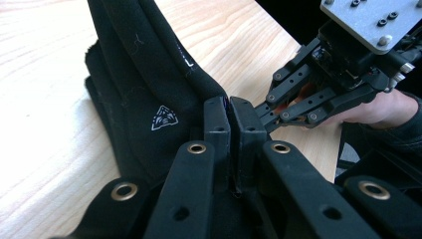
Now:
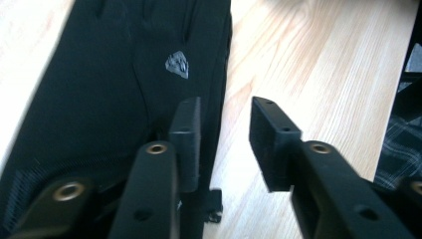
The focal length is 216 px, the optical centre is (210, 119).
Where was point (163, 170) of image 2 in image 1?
on the gripper
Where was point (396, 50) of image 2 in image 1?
[331, 153]
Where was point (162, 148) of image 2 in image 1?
on the gripper
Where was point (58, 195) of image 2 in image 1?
on the gripper
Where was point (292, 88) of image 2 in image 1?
hidden
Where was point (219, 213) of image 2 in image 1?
out of view
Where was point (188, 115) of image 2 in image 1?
on the gripper
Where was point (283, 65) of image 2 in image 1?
hidden
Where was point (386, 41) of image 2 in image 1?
[324, 145]
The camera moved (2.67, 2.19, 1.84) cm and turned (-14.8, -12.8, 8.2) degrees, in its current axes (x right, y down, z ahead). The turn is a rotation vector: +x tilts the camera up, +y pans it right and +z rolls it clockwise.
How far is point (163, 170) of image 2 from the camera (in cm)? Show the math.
In image 1: it moves with the camera, so can't triangulate
Depth by eye ≈ 6.4 cm
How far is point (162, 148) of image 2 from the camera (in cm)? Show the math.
In image 1: it moves with the camera, so can't triangulate
Depth by eye ≈ 7.6 cm
